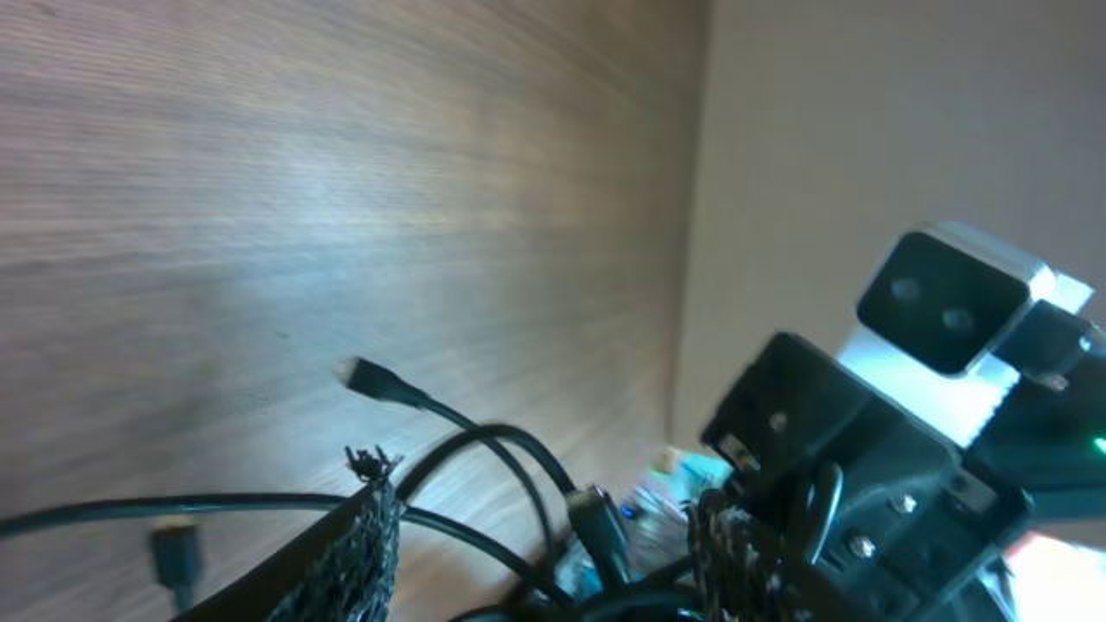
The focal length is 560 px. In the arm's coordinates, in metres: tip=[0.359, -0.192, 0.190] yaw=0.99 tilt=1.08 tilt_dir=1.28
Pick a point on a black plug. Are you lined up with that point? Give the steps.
Black plug: at (175, 538)
Spot straight below the gripper: (41, 346)
Gap right in the picture ≈ 0.034 m
Gap up in the picture ≈ -0.096 m
Picture right, in the arm's axes = (cos(yaw), sin(yaw)) = (cos(0.99), sin(0.99)) = (0.549, 0.836)
Picture up, in the arm's axes = (-sin(yaw), cos(yaw)) = (-0.836, 0.549)
Move = gap right · picture right + gap up · picture up = 0.034 · (0.549, 0.836) + (-0.096) · (-0.836, 0.549) = (0.099, -0.024) m
New position = tip + move = (0.359, -0.192) + (0.099, -0.024) = (0.458, -0.216) m
Length of the move = √(0.099² + (-0.024)²) = 0.102 m
Lined up (within 0.02 m)? 0.102 ≥ 0.02, so no
